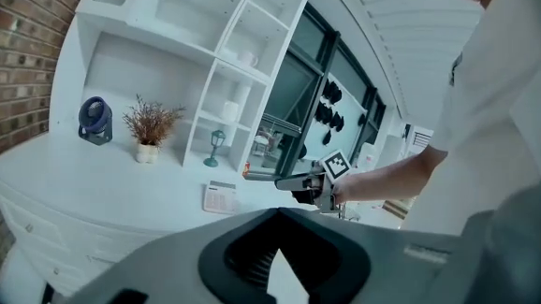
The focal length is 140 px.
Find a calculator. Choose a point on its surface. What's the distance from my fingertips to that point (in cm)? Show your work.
Where the fingertips would meet: at (281, 205), depth ≈ 11.0 cm
Calculator: at (220, 197), depth ≈ 46.2 cm
Ahead = object depth - fingertip depth = 46.2 - 11.0 = 35.2 cm
Right of the fingertips ≈ -19.1 cm
Down from the fingertips ≈ 14.9 cm
Straight-line distance = sqrt(ahead^2 + right^2 + down^2) = sqrt(35.2^2 + (-19.1)^2 + 14.9^2) = 42.7 cm
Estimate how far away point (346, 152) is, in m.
2.71
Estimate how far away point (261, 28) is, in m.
0.69
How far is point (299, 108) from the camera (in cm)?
175.7
